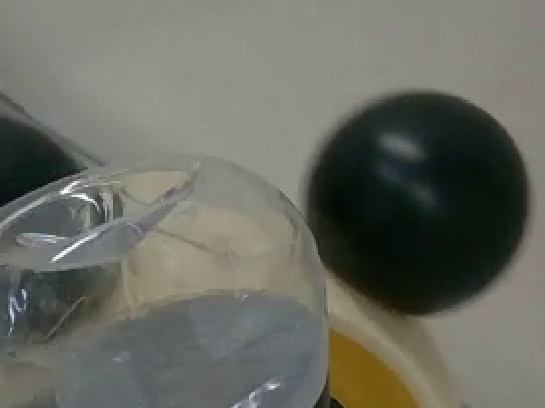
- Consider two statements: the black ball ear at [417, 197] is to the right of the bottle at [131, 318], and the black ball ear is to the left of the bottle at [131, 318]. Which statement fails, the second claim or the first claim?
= the second claim
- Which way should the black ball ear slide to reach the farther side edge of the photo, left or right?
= left
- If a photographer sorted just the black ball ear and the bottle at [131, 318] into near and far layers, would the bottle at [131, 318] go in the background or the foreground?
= the foreground
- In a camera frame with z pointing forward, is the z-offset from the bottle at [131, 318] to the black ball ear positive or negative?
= positive
